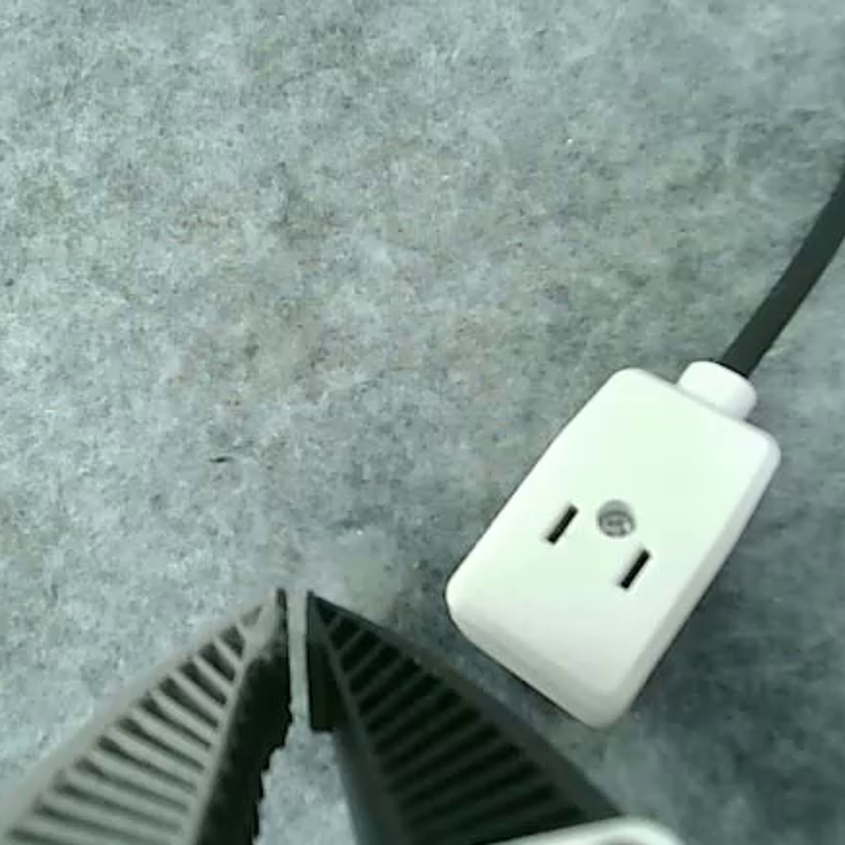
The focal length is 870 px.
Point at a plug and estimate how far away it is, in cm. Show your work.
Pixel: (579, 588)
Edges: (517, 674), (729, 371)
Apparent size = √((729 − 517)² + (674 − 371)²) = 370 px
Physical size ≈ 5.6 cm
Depth = focal length × physical size / apparent size = 870 × 5.6 / 370 = 13.2 cm
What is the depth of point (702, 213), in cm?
15.7
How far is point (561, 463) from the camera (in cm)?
13.0
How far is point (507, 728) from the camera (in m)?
0.096
